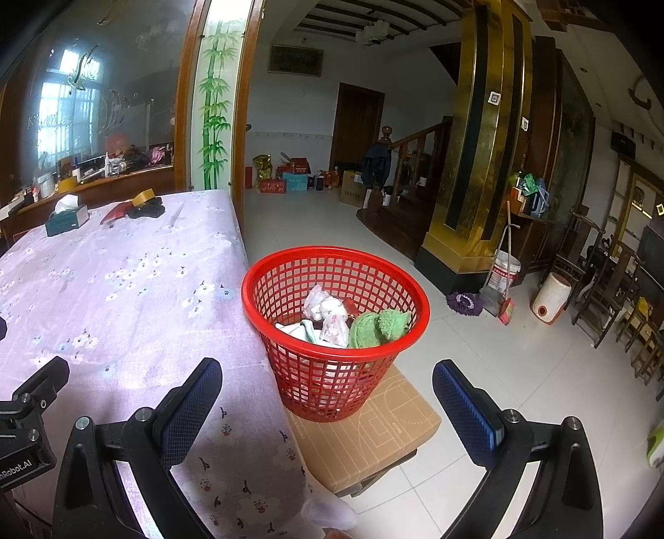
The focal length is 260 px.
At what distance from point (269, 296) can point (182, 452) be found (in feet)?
0.833

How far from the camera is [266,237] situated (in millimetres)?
2340

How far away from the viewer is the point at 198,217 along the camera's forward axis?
1.686 ft

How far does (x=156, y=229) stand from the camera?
0.449m

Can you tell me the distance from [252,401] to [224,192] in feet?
2.442

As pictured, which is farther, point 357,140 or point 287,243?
point 357,140

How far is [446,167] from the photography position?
5.277 ft

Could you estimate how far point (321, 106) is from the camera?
3706 millimetres

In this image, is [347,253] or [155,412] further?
[347,253]

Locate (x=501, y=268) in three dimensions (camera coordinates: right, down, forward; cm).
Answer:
(141.8, -15.3, 171.5)

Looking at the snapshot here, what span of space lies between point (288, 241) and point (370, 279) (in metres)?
2.034

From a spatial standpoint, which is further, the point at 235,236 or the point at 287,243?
the point at 287,243

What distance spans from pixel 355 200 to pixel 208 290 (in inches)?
135.93

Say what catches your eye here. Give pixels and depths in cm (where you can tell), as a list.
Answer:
- cardboard box (373,439): 30.0 cm
- bucket (502,272): 172.2 cm
- red mesh basket (286,269)
- green fuzzy wad (379,327): 26.9 cm

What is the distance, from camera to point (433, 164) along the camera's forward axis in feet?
9.056

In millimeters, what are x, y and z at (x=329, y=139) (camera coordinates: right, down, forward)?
(37, -2699, 4111)

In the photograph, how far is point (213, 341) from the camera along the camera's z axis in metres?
0.214

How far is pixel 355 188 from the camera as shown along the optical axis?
11.111 feet
